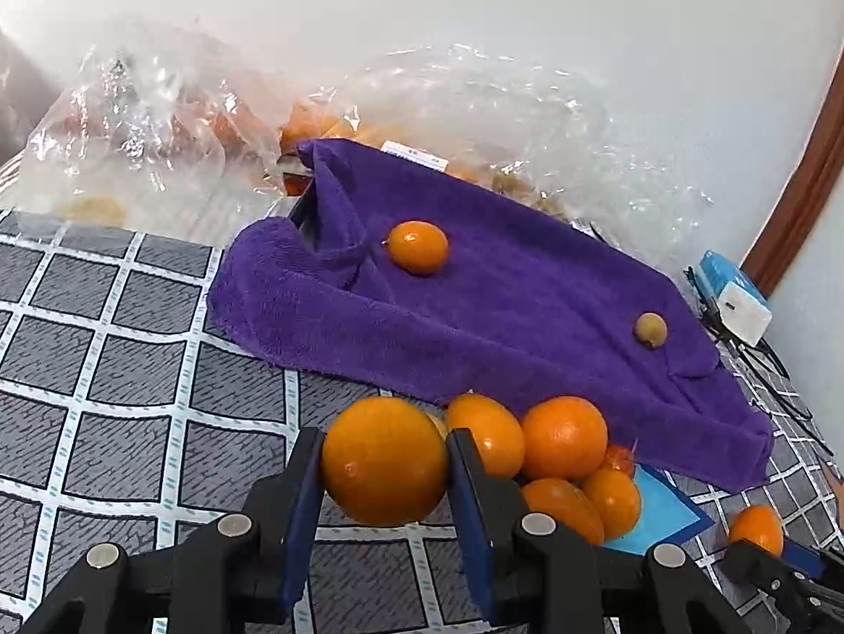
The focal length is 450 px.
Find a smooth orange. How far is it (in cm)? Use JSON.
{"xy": [385, 459], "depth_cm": 9.7}
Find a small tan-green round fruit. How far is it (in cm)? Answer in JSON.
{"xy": [651, 329], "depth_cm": 29.4}
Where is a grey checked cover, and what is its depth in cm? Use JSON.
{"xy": [15, 404], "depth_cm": 11.9}
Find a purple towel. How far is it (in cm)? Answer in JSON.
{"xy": [530, 312], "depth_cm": 27.8}
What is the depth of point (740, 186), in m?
0.490
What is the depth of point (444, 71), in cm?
35.8
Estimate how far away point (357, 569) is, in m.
0.128
